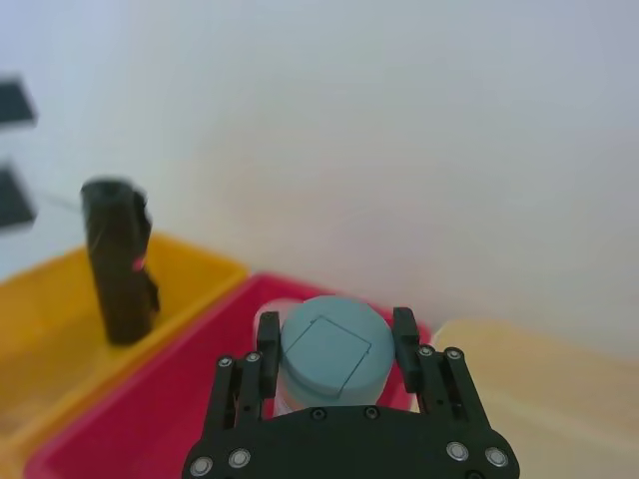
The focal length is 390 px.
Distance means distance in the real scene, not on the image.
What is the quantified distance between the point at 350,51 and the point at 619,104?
0.216m

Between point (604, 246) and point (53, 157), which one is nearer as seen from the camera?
point (604, 246)

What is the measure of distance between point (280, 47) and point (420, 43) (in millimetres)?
133

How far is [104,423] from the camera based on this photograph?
0.814 ft

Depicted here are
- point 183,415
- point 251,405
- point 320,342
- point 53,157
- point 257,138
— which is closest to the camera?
point 251,405

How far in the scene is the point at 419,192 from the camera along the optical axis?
38.4 centimetres

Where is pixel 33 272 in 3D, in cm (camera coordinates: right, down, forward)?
(-27.3, 3.2, 37.5)

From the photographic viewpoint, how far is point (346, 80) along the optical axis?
36.3cm

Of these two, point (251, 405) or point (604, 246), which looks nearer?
point (251, 405)

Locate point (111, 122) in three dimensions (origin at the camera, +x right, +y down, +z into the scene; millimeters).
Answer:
(-272, -156, 518)

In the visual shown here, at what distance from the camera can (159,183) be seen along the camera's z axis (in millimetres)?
537

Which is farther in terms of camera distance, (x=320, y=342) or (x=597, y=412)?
(x=597, y=412)

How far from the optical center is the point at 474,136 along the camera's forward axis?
0.343 metres

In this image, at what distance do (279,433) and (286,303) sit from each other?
230 mm

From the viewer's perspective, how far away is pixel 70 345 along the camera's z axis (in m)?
0.383

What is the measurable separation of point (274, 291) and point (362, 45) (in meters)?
0.243

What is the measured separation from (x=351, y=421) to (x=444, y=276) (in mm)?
329

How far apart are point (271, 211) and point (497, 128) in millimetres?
256

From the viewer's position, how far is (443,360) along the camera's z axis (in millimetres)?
147

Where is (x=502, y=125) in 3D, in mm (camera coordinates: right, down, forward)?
(158, -97, 331)

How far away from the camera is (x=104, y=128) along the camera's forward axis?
530 mm

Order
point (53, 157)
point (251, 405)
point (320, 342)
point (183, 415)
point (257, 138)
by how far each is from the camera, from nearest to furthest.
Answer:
point (251, 405) → point (320, 342) → point (183, 415) → point (257, 138) → point (53, 157)

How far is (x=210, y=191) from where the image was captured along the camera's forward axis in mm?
498
